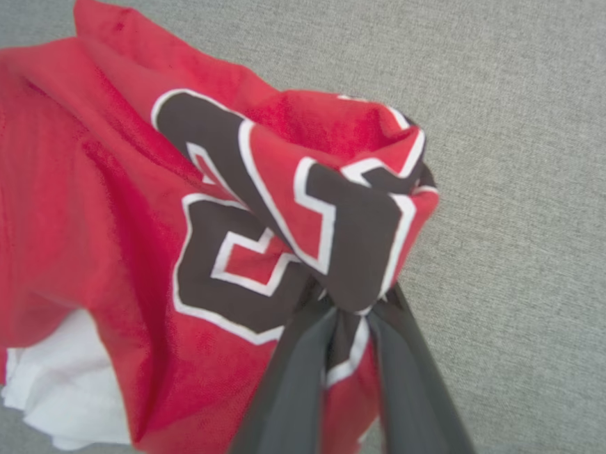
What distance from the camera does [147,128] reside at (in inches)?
4.55

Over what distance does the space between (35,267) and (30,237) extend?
11mm

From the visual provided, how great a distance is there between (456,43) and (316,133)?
0.13 m

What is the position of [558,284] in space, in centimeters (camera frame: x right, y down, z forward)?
(11.4, 2.6, 14.1)

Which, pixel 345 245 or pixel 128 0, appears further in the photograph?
pixel 128 0

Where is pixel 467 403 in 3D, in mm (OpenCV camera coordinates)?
(70, 75, 138)

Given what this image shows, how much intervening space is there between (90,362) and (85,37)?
12.9 centimetres

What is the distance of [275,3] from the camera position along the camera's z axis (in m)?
0.19

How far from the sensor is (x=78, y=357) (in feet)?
0.41

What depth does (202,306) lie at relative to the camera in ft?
0.33

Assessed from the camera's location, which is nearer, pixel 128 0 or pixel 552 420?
pixel 552 420

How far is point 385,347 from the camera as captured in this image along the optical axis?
67 mm

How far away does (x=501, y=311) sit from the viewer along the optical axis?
0.466 feet

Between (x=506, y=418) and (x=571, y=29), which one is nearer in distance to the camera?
(x=506, y=418)

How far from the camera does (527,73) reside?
16.5cm

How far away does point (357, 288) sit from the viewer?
71 mm

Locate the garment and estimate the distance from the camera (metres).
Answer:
(102, 183), 0.119 metres

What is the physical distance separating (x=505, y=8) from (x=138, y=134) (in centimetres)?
20.1
